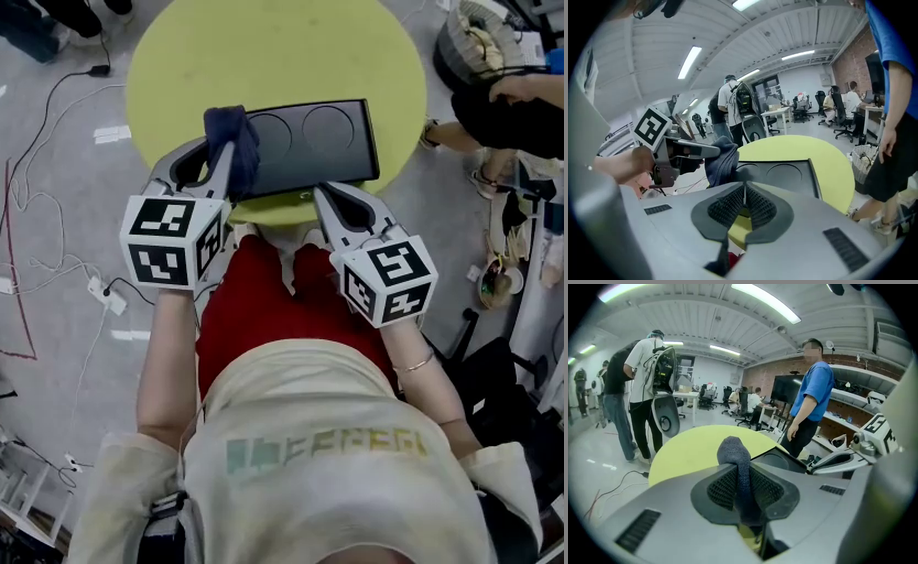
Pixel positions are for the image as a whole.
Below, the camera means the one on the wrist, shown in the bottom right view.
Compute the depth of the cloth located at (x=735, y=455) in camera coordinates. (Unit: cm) Around 9.9 centimeters.
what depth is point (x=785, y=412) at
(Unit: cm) Around 238.4 centimeters.
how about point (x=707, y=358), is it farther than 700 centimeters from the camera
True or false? False.
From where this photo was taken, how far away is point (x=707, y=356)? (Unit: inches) Around 139.7 inches.
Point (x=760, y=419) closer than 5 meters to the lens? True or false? True.
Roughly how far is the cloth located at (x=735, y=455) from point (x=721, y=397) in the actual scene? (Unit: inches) Around 217.4 inches.
